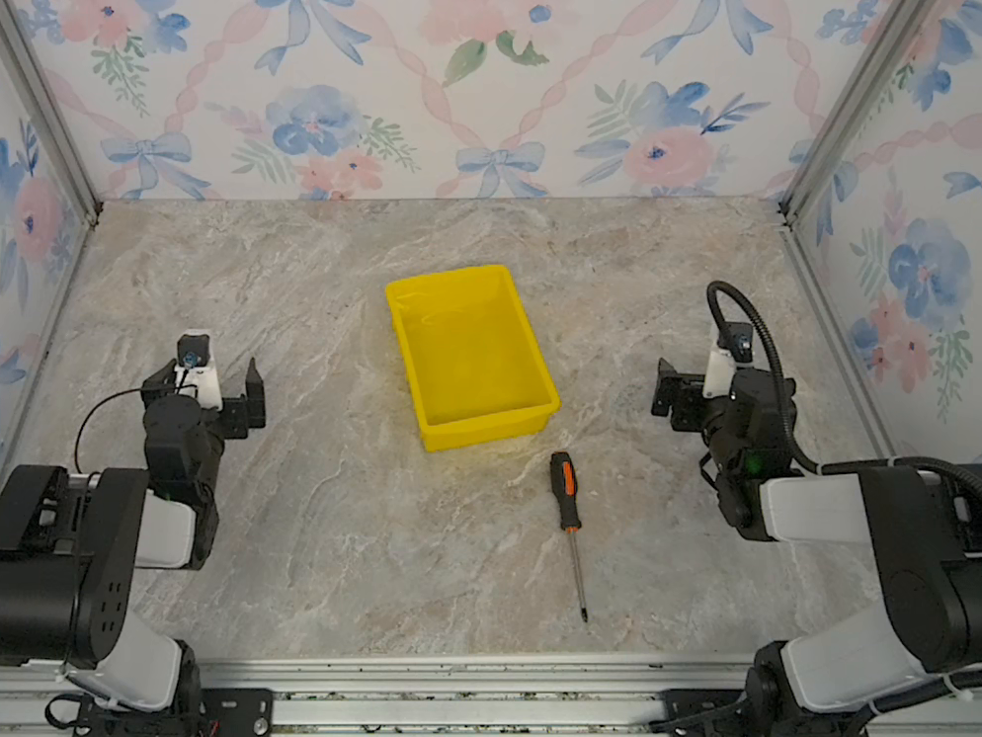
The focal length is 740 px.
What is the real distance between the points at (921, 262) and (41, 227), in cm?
124.9
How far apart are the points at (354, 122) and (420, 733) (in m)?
0.815
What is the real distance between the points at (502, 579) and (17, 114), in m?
0.915
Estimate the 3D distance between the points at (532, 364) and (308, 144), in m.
0.501
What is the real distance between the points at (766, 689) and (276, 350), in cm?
69.1
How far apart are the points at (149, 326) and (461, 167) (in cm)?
54.7
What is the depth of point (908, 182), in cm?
101.0
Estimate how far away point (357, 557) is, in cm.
87.1
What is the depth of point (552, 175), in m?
1.221
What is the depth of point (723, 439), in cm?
79.0
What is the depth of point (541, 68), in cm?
106.6
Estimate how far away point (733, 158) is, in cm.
119.1
